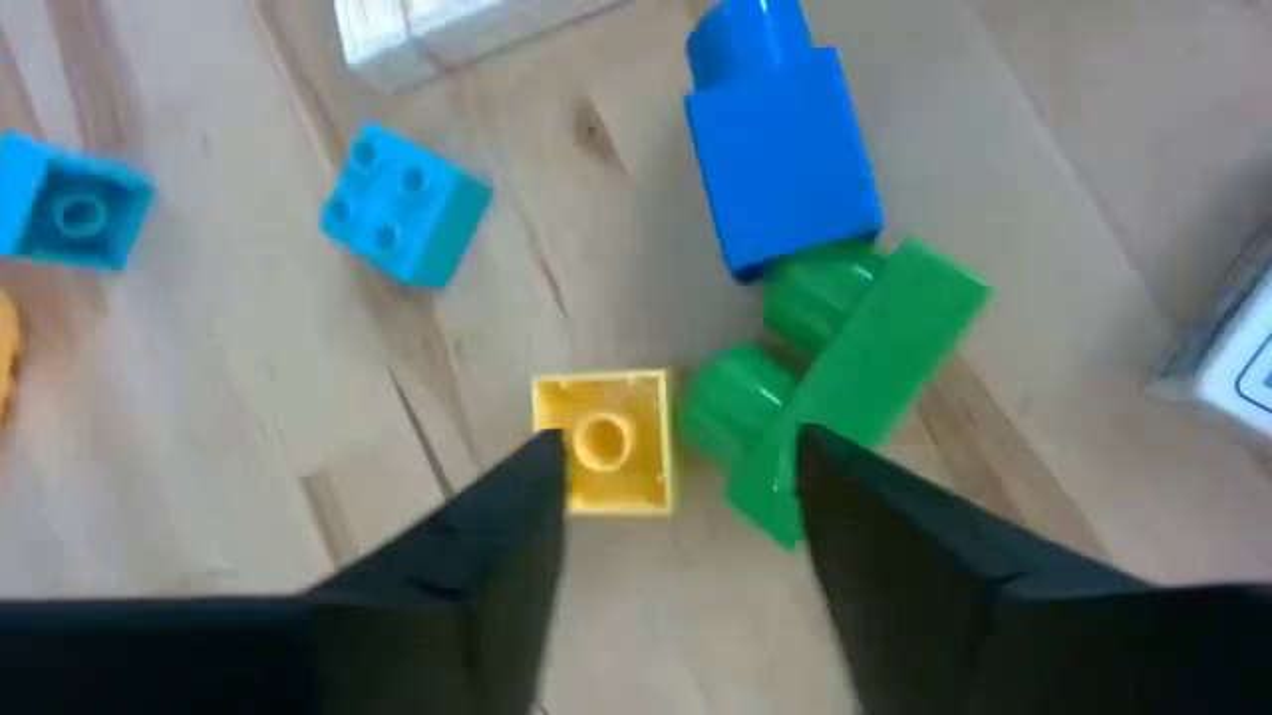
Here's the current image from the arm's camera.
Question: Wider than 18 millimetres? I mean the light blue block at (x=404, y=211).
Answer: Yes

